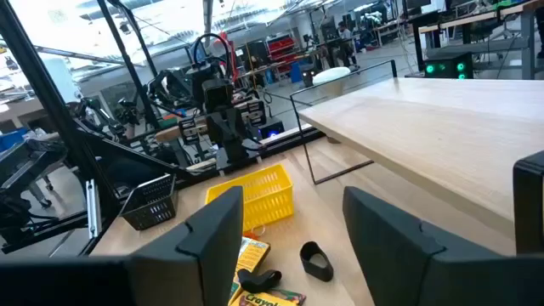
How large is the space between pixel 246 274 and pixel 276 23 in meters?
5.040

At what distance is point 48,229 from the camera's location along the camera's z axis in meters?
0.720

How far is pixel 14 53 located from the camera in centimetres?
58.6

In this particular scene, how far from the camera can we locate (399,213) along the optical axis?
3.11 inches

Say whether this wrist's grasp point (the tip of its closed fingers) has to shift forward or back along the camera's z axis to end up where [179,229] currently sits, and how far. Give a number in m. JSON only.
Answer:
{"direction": "back", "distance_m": 0.040}

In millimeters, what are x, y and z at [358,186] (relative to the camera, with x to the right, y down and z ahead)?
(151, 62, 478)

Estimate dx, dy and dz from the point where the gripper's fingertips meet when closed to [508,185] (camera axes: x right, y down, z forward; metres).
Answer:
(0.120, 0.001, 0.041)

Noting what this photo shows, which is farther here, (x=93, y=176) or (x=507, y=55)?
(x=507, y=55)

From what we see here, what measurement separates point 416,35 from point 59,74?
4853 mm

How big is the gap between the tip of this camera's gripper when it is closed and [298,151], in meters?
0.622

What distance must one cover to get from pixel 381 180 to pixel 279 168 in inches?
7.16

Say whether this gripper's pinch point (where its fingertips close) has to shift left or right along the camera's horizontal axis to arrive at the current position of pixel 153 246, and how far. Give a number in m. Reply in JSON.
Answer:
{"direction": "left", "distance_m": 0.037}

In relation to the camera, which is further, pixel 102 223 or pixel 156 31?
pixel 156 31

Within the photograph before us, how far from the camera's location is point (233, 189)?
0.102 meters

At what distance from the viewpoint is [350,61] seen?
200.72 inches

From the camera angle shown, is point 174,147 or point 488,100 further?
point 174,147

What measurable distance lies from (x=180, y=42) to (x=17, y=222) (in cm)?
428.6

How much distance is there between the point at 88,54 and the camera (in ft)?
12.810

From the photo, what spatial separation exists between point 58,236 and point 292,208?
667 millimetres

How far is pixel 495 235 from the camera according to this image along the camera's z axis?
30.0cm

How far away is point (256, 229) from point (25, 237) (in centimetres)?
67.8

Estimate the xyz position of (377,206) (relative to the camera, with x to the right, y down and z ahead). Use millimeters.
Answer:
(33, 17, 85)

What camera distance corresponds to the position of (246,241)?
0.378 metres

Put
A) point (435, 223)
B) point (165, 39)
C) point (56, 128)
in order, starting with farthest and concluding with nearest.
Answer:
1. point (165, 39)
2. point (56, 128)
3. point (435, 223)

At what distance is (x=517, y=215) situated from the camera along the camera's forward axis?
121 millimetres

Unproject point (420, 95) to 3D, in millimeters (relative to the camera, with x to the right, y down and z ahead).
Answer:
(191, -71, 352)

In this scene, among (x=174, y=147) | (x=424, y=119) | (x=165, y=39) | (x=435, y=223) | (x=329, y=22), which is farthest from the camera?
(x=329, y=22)
